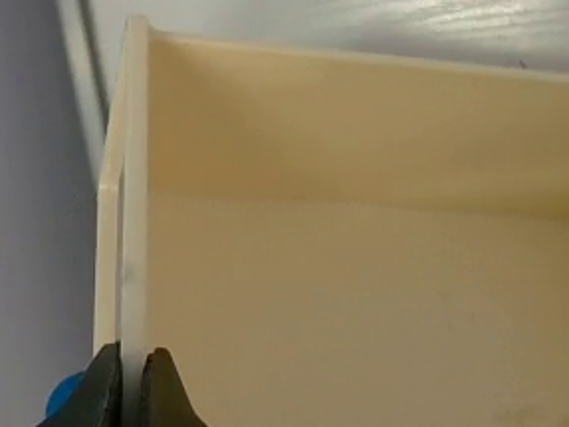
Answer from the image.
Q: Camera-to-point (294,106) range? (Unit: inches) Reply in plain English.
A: The photo places point (294,106) at a depth of 7.3 in.
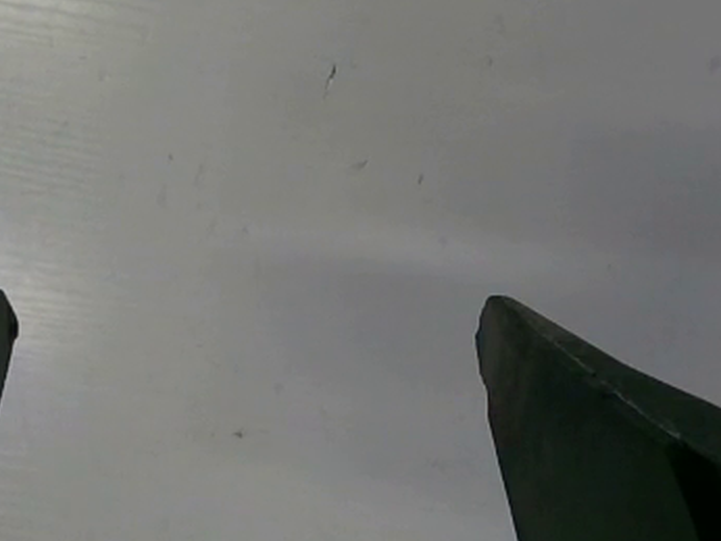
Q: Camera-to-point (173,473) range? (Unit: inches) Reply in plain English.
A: The photo places point (173,473) at a depth of 11.1 in.
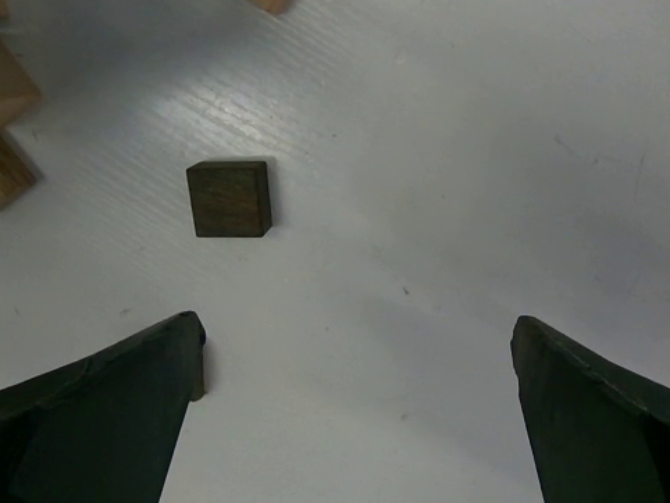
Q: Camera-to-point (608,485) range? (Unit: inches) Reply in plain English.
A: The photo places point (608,485) at a depth of 3.3 in.
